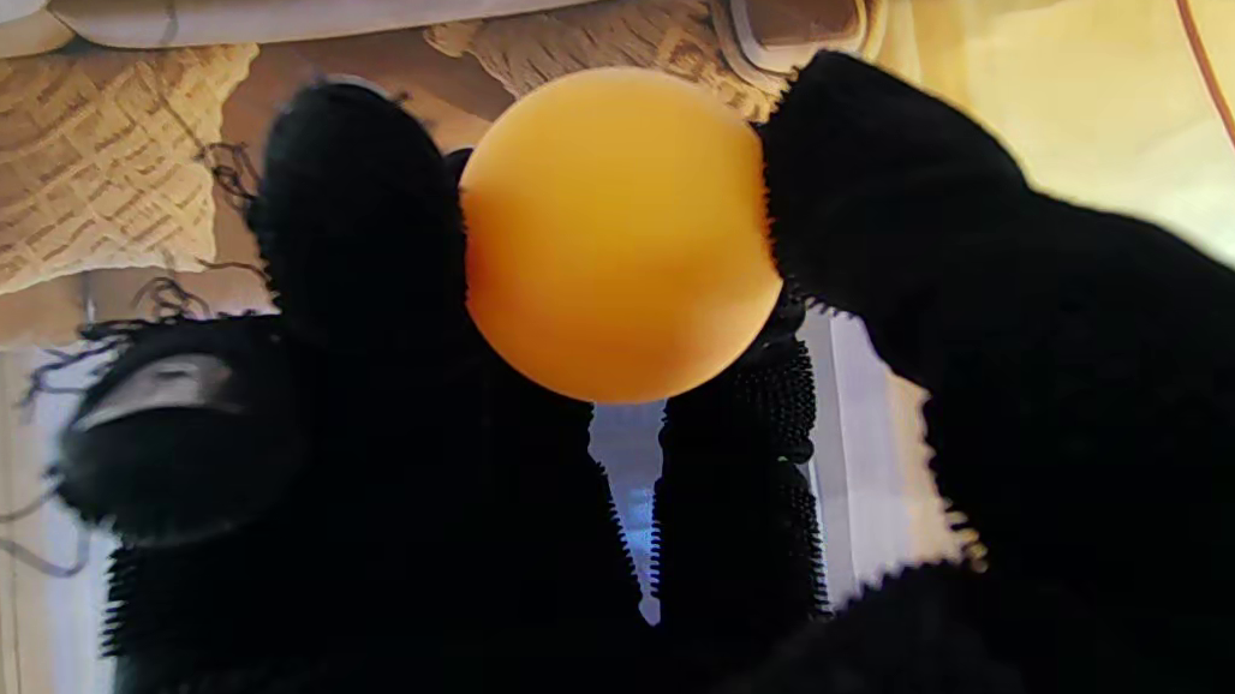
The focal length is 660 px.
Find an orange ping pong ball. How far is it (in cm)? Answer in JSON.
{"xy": [619, 233], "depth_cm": 8.6}
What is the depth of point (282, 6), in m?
0.472
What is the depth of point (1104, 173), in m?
0.505
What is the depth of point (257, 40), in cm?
49.0
